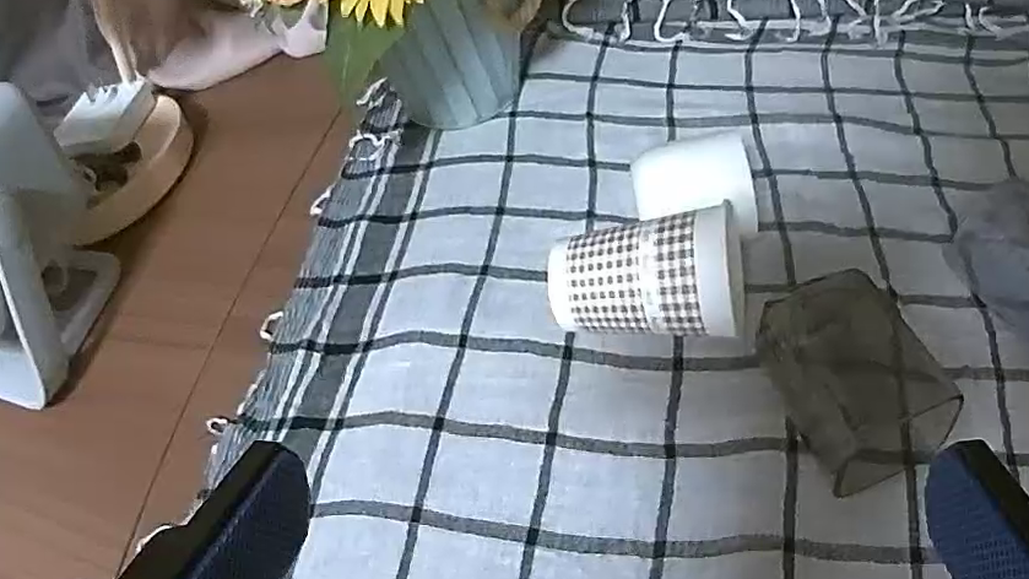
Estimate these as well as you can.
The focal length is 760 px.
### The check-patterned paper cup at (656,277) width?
about 55 millimeters

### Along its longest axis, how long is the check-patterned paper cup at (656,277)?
about 97 millimeters

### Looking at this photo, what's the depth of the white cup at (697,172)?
about 407 millimeters

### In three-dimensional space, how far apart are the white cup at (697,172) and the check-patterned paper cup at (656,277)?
about 75 millimeters

